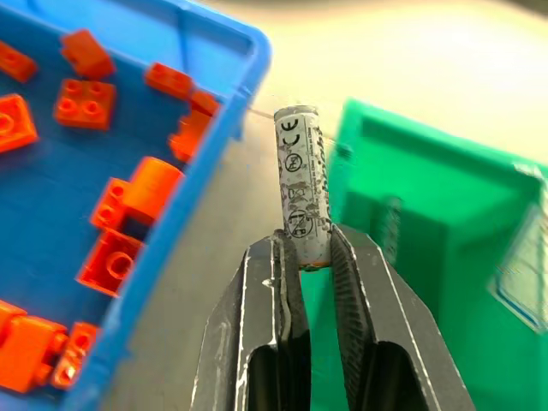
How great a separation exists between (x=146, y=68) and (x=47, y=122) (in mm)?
76

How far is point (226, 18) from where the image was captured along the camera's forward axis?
7.83 inches

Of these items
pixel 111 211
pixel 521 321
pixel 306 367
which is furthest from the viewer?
pixel 111 211

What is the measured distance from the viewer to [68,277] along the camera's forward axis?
0.19m

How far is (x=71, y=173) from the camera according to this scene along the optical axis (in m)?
0.21

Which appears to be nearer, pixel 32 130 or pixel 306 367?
pixel 306 367

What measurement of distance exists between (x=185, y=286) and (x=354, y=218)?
0.362 feet

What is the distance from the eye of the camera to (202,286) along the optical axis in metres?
0.20

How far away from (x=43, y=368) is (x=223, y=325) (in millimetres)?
154

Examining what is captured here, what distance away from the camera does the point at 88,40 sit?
0.23 meters

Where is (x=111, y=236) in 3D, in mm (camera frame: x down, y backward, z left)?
(17, -185, 87)

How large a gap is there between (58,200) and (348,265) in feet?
0.63

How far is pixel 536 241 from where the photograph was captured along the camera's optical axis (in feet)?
0.52

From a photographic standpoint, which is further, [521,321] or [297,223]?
[521,321]

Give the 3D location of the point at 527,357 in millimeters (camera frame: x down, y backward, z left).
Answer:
(64, -140, -108)

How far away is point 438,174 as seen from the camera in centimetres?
18.2

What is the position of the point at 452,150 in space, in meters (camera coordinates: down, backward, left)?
(-0.027, -0.164, -0.090)

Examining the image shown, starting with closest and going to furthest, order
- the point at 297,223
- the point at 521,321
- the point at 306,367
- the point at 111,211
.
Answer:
the point at 306,367, the point at 297,223, the point at 521,321, the point at 111,211

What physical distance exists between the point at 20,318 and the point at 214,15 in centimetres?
19.4

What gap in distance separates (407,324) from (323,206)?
4.2 centimetres

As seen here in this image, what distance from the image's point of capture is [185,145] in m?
0.21

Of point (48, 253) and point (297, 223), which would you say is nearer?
point (297, 223)

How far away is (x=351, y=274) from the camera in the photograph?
7.1 centimetres
